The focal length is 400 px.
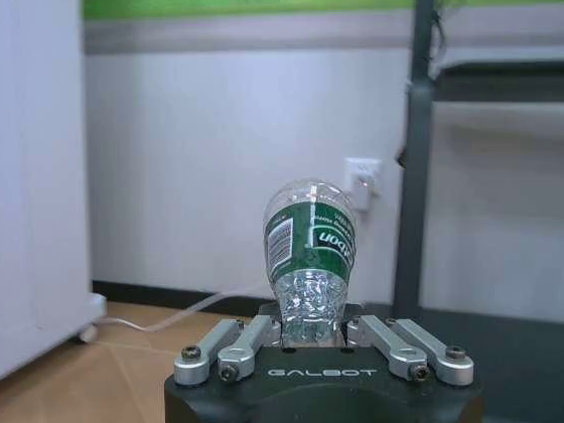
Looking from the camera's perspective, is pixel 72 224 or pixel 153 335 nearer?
pixel 72 224

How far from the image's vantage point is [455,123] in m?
0.85

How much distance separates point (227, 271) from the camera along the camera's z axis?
1017 millimetres

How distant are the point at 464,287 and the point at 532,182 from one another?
0.27 m

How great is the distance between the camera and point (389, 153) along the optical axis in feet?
2.91

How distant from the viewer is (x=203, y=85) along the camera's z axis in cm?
96.5

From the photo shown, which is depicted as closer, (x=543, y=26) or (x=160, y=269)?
(x=543, y=26)

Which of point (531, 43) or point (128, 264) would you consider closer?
point (531, 43)

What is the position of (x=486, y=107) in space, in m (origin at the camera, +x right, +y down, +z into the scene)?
(0.436, -0.222, 0.829)

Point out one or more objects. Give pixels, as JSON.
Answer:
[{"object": "bottle", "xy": [310, 245]}]

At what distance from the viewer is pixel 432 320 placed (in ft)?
2.68

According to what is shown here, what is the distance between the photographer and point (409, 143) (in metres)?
0.61

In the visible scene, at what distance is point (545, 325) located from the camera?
2.614 feet

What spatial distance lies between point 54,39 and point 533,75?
79.8 centimetres

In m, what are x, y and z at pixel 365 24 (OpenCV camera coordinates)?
(0.182, -0.409, 0.865)

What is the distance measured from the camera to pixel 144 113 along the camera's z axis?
101.0 cm

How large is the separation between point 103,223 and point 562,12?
1.17m

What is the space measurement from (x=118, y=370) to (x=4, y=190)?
0.38m
